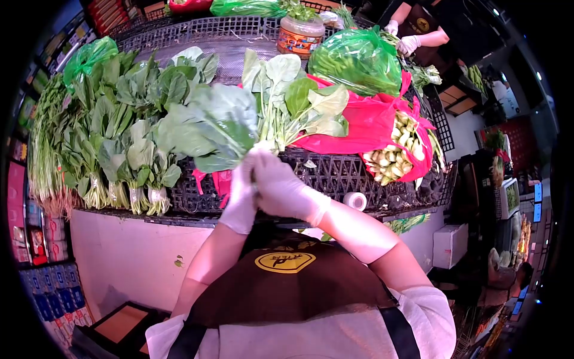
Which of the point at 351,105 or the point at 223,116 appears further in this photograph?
the point at 351,105

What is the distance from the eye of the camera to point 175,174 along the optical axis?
0.398 meters

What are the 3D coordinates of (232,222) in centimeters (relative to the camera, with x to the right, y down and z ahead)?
(-9.4, 7.8, 31.8)

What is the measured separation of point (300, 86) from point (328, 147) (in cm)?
19.0

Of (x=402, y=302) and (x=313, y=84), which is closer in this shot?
(x=402, y=302)

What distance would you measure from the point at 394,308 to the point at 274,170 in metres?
0.279

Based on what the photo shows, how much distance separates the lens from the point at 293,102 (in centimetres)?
45.3

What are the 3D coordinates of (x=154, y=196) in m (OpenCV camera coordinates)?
(-0.353, 0.046, 0.409)

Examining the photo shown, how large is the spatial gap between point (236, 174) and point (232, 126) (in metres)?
0.088

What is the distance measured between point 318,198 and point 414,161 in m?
0.317

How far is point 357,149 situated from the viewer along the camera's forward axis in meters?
0.475

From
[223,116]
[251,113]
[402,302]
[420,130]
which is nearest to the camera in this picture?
[402,302]

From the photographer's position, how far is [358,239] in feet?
0.872

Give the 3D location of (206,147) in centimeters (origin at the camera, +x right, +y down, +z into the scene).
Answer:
(-13.1, -5.5, 29.0)

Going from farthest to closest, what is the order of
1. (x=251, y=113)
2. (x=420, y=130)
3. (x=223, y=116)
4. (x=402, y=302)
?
(x=420, y=130) > (x=251, y=113) > (x=223, y=116) > (x=402, y=302)

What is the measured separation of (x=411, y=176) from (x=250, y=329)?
1.852ft

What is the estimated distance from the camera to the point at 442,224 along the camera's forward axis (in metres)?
1.581

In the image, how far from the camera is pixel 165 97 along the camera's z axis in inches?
13.88

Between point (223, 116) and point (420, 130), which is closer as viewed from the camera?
point (223, 116)

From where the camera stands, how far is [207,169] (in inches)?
12.60

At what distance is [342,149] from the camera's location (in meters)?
0.495

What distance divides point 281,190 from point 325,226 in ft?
0.285

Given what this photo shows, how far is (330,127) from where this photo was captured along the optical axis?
531 mm
